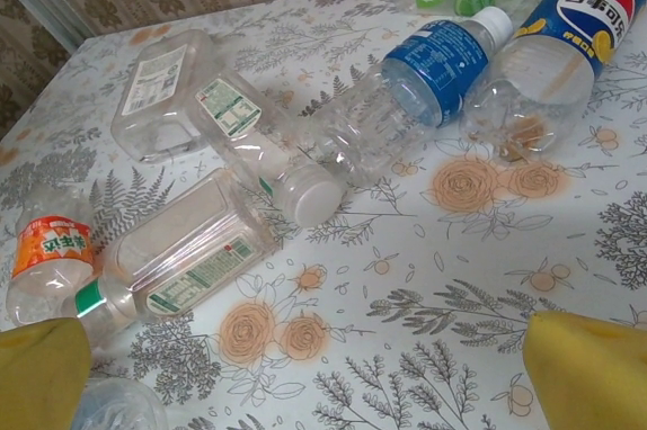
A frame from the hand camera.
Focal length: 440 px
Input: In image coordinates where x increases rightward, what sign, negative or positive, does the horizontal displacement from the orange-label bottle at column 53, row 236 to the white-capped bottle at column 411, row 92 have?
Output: positive
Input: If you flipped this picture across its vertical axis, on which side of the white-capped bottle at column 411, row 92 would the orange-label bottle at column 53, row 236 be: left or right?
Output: right
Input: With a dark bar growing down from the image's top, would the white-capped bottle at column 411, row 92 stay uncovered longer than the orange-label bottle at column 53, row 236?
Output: no
